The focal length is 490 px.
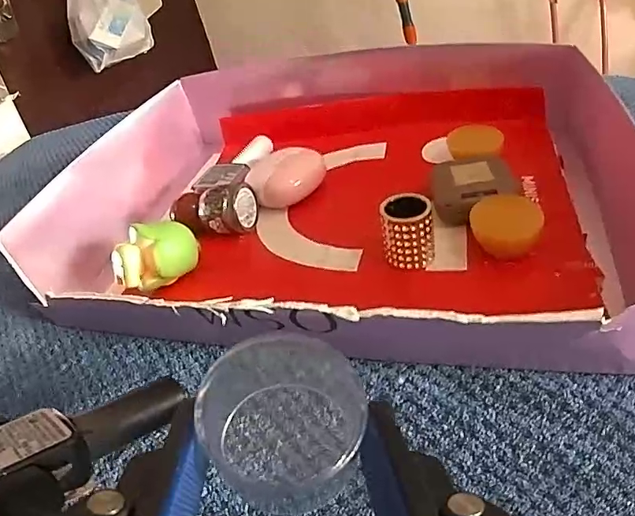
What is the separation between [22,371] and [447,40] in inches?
52.73

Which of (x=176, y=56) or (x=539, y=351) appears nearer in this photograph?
(x=539, y=351)

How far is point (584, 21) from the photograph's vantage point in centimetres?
107.5

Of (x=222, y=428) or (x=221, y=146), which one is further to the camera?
(x=221, y=146)

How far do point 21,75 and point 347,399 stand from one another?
1022 millimetres

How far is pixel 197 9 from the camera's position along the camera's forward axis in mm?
1387

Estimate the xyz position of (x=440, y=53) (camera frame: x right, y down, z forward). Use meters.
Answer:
(0.088, -0.145, 0.312)

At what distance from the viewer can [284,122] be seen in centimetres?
37.0

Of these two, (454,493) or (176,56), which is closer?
(454,493)

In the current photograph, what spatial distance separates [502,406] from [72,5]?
44.33 inches

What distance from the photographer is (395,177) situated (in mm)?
311

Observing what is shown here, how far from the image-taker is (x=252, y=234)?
29.4 cm

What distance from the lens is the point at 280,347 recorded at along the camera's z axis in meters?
0.110

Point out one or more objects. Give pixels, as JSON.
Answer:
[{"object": "clear plastic cup", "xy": [282, 426]}]

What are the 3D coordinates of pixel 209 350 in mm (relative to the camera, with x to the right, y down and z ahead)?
(-52, 44, 223)

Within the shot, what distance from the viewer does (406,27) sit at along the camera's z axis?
3.739 ft

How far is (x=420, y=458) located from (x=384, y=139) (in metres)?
0.290

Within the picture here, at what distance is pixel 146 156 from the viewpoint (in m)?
0.346
